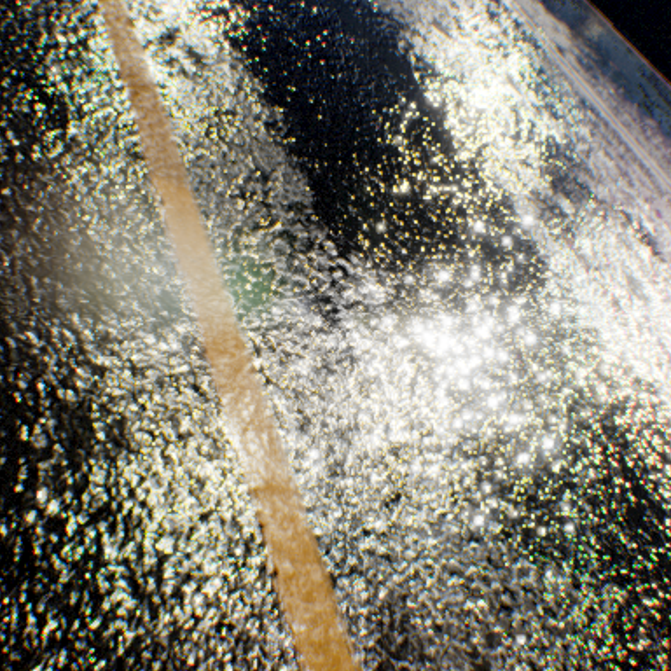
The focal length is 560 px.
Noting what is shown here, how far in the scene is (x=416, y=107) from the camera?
11.1ft

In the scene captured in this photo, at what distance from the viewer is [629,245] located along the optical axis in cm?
404

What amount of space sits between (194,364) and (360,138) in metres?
1.71

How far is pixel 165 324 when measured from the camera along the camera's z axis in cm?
151

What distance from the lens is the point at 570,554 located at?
1.85m

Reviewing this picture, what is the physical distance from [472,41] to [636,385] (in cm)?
375

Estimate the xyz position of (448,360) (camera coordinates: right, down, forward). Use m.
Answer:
(0.42, 0.09, 2.09)

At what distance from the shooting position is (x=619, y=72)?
355 inches

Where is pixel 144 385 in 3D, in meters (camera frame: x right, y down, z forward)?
(-0.47, 0.12, 1.37)

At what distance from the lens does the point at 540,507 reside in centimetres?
190

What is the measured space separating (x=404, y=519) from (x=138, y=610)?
2.41 feet

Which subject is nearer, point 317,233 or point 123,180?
point 123,180

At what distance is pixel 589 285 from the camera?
321 cm

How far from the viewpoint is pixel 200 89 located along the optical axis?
2233 millimetres

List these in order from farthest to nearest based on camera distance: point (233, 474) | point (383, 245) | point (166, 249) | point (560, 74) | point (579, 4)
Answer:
point (579, 4) > point (560, 74) > point (383, 245) > point (166, 249) > point (233, 474)

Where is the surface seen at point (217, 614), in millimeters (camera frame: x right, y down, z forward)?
(-243, 573, 1176)

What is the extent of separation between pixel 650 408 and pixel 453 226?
1.31 m

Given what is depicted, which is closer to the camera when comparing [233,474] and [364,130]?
[233,474]

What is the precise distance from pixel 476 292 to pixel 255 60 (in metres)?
1.52

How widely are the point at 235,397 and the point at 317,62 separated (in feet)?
7.34

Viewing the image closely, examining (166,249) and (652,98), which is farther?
(652,98)

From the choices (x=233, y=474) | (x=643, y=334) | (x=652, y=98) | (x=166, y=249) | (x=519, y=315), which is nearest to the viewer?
(x=233, y=474)

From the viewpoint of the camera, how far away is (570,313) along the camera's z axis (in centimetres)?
287
